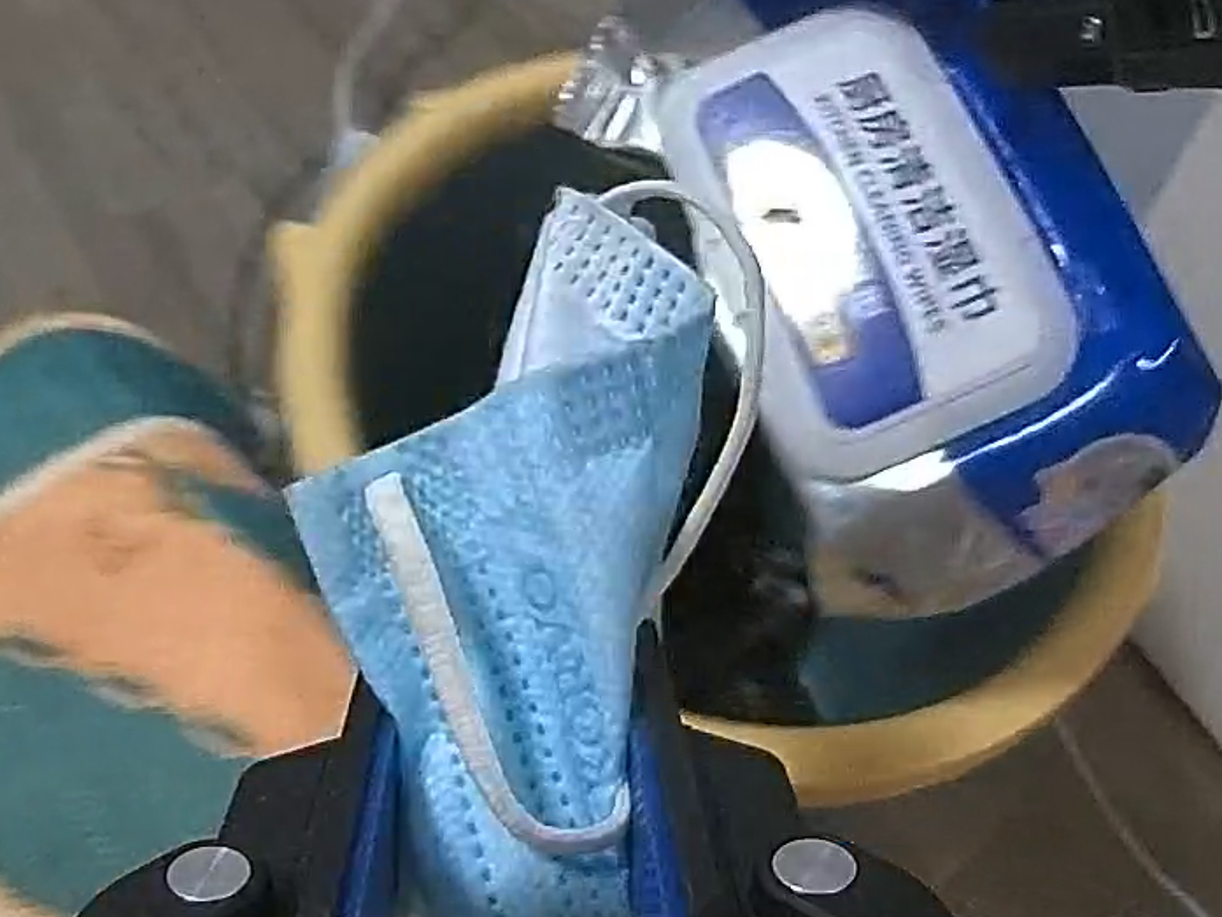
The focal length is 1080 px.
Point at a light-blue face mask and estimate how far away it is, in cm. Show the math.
Pixel: (493, 560)
Endpoints: (287, 498), (661, 593)
Apparent size = √((661 − 287)² + (593 − 498)²) = 386 px
Real size ≈ 4.0 cm
Depth = focal length × real size ÷ apparent size = 1080 × 4.0 ÷ 386 = 11.2 cm
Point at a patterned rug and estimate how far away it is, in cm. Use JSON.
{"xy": [6, 663], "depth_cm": 24.9}
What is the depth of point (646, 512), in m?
0.109
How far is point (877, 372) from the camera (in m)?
0.190
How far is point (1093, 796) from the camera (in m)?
0.471
